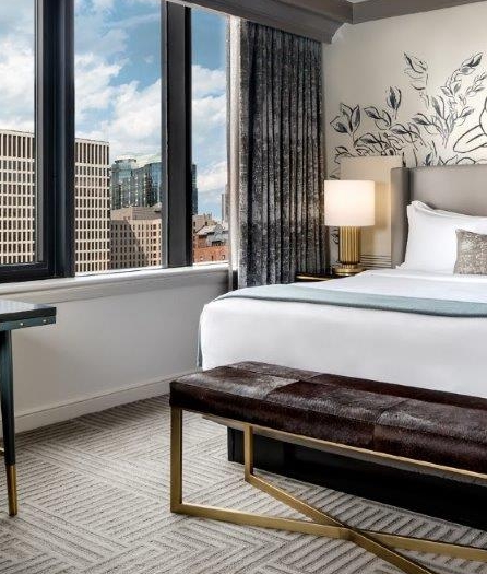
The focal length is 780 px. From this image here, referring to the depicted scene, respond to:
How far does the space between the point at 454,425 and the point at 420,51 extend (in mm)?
3541

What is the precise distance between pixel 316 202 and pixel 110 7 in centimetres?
189

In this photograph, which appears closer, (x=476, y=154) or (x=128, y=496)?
(x=128, y=496)

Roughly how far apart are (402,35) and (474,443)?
3720mm

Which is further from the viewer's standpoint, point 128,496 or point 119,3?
point 119,3

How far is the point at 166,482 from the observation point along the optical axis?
3.10 metres

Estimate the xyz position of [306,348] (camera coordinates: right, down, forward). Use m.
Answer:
(0.24, 0.23, 2.98)

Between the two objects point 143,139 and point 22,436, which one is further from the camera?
point 143,139

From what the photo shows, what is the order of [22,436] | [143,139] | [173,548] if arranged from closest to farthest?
[173,548]
[22,436]
[143,139]

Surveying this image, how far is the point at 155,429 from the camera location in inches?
151

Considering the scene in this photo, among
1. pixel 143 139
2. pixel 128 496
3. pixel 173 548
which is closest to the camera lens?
pixel 173 548

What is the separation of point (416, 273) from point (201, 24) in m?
2.02

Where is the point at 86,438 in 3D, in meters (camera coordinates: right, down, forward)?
(-0.74, 0.71, 3.68)

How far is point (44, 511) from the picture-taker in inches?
110

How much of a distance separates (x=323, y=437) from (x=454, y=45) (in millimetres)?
3411

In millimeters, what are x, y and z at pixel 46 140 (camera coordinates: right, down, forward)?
(-1010, -750, 3963)

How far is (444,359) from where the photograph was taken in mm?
2646

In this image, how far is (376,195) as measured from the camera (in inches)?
207

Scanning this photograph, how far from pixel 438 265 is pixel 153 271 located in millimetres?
1655

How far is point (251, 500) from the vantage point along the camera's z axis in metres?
2.89

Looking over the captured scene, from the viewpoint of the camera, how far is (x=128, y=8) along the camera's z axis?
4379 mm

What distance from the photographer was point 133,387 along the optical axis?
14.3 feet

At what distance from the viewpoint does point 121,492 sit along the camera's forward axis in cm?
299
